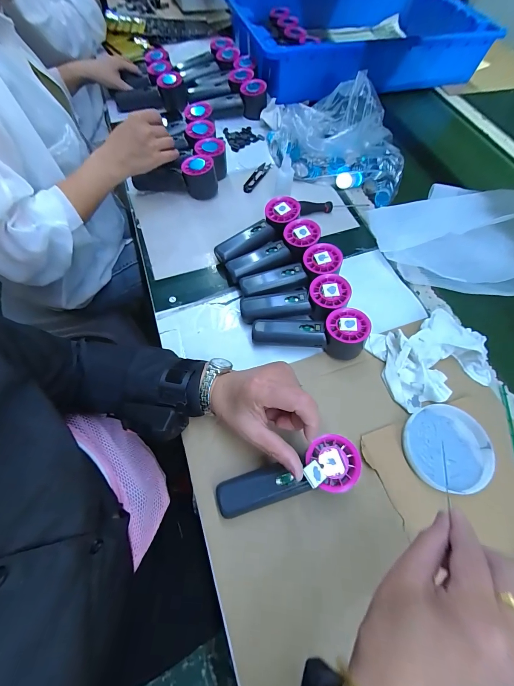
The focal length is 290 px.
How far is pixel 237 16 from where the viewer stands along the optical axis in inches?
28.97

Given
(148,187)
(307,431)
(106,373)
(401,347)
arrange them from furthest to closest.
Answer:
1. (148,187)
2. (401,347)
3. (106,373)
4. (307,431)

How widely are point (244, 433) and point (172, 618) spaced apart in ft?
1.085

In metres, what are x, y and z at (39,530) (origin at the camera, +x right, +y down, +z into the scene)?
(-0.141, 0.121, 0.189)

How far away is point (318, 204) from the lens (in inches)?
21.28

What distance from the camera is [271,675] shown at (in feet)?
0.950

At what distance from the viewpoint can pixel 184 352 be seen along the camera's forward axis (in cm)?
41.5

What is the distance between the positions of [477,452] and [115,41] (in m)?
1.292

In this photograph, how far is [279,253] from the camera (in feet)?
1.498

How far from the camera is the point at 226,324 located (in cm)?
43.9

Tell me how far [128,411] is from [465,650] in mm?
328

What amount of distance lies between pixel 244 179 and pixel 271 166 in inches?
2.72

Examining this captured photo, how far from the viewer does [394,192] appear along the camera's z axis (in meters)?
0.584

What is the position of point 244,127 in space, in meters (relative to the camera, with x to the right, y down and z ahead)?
(-0.029, -0.492, 0.669)

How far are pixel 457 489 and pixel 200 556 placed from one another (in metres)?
0.382

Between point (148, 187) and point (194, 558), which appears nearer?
point (194, 558)

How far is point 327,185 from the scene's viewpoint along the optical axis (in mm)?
589

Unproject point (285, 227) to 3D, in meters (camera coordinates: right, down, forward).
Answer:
(0.045, -0.183, 0.463)

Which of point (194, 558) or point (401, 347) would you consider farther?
point (194, 558)

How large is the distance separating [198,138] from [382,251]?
40.7 centimetres

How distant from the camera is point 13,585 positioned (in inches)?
6.67

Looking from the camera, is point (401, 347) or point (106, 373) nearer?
point (106, 373)

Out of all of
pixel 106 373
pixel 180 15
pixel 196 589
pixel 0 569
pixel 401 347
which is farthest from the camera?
pixel 180 15
